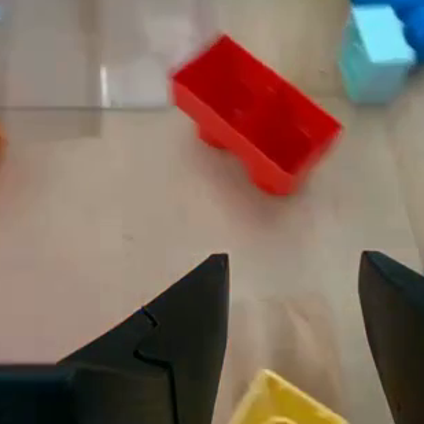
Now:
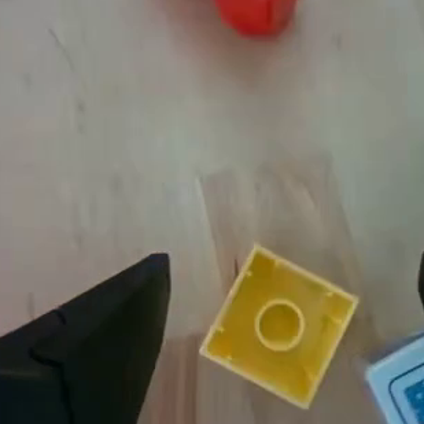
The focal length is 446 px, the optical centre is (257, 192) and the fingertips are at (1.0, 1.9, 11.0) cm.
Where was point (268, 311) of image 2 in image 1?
out of view
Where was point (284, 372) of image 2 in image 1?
out of view
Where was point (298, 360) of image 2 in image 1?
out of view
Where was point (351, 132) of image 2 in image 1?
[345, 278]
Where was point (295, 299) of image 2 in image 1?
[295, 419]
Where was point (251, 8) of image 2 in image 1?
[275, 181]
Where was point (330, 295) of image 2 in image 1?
[323, 417]
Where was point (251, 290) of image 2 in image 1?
[258, 406]
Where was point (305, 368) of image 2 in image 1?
out of view
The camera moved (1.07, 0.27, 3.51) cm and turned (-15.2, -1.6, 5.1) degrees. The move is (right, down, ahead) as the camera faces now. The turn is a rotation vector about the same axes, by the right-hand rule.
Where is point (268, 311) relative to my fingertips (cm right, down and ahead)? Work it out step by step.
Match in image 1: out of view, so can't triangulate
Estimated depth ≈ 12.0 cm
Right of the camera = (x − centre x) × depth / focal length = (268 − 257) × 12.0 / 446 = 0.3 cm
Down from the camera = (y − centre y) × depth / focal length = (311 − 192) × 12.0 / 446 = 3.2 cm
Offset = (right, down, depth) − fingertips = (0.3, 3.2, 12.0) − (1.0, 1.9, 11.0) = (-0.7, 1.3, 1.0) cm
Would the fingertips close on that exact spot? maybe
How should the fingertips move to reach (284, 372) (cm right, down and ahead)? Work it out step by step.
Match in image 1: out of view, so can't triangulate
Estimated depth ≈ 11.6 cm
Right of the camera = (x − centre x) × depth / focal length = (284 − 257) × 11.6 / 446 = 0.7 cm
Down from the camera = (y − centre y) × depth / focal length = (372 − 192) × 11.6 / 446 = 4.7 cm
Offset = (right, down, depth) − fingertips = (0.7, 4.7, 11.6) − (1.0, 1.9, 11.0) = (-0.3, 2.8, 0.6) cm
Would the fingertips close on that exact spot? no
